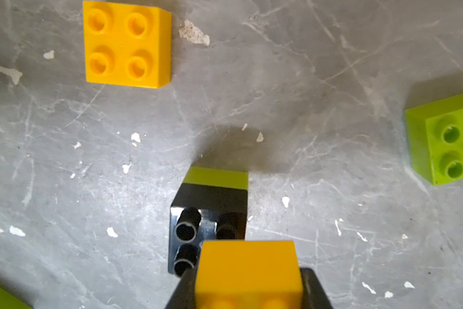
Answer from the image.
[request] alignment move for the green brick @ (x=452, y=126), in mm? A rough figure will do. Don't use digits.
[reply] Right: ninety millimetres; up: thirty millimetres.
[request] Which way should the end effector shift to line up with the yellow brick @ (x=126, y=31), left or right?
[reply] Left.
